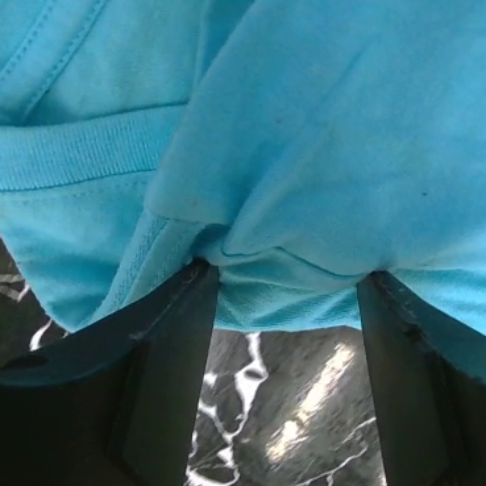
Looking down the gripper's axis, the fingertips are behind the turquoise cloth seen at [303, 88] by 1.6 cm.
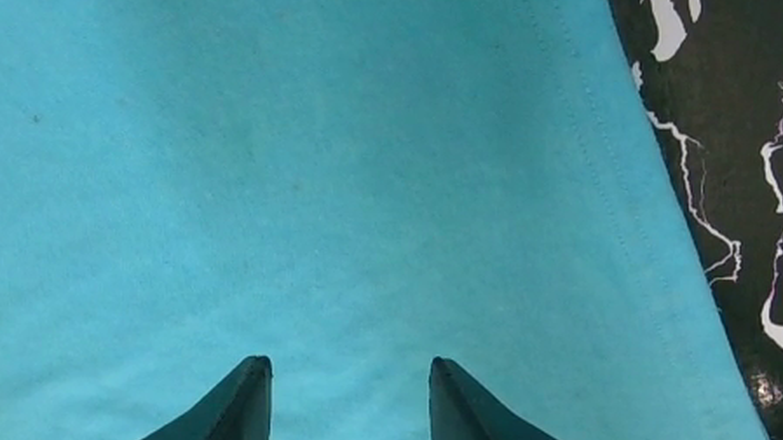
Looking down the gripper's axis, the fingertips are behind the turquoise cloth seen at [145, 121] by 7.3 cm.
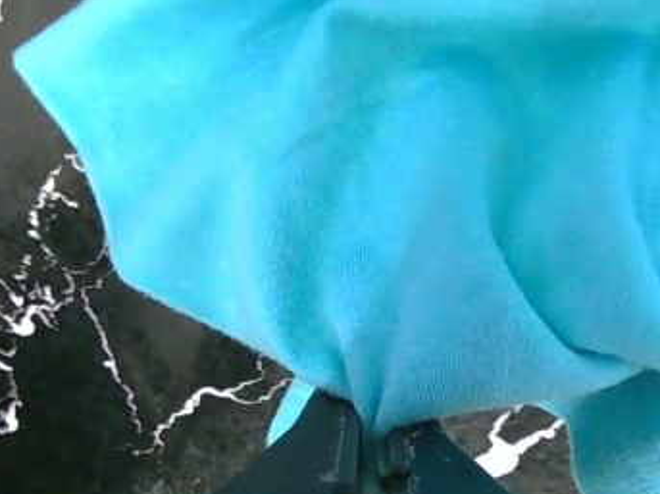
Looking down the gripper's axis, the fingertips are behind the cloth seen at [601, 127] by 1.4 cm.
